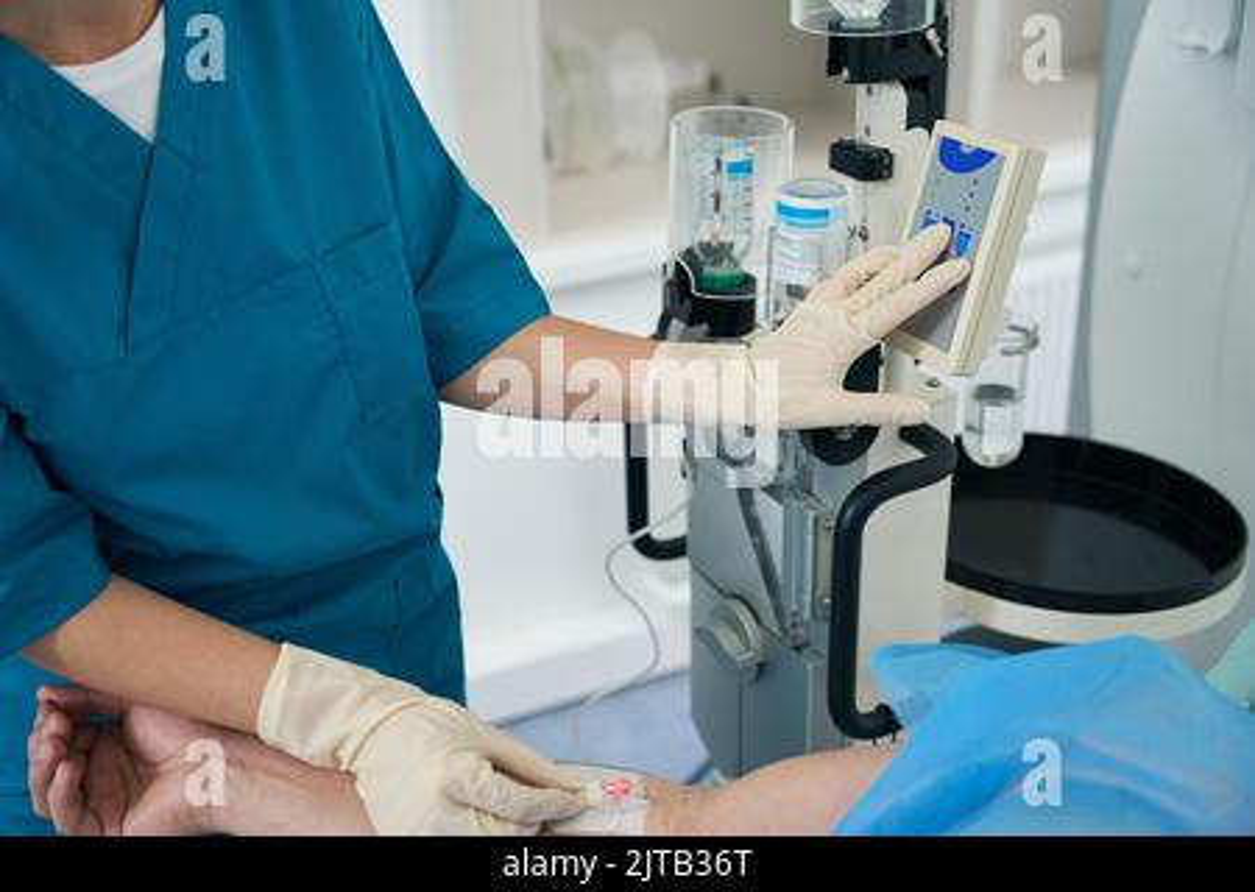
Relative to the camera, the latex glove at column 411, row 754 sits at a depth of 142 centimetres.
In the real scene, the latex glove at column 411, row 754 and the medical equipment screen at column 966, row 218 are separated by 52 centimetres, point to point.
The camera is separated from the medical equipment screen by 156 centimetres.
